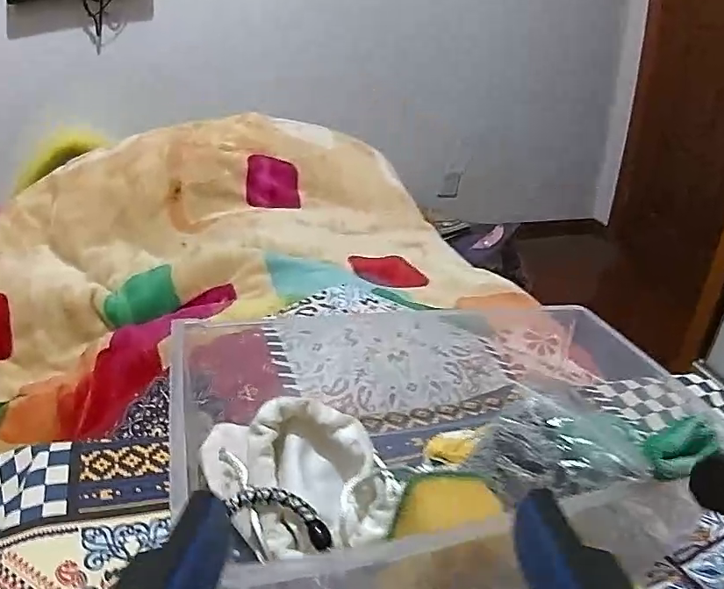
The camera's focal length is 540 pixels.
white drawstring pouch pixel = column 304, row 455
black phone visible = 0.
point column 387, row 136 camera range = 1774 mm.
the wooden door camera distance = 1626 mm.
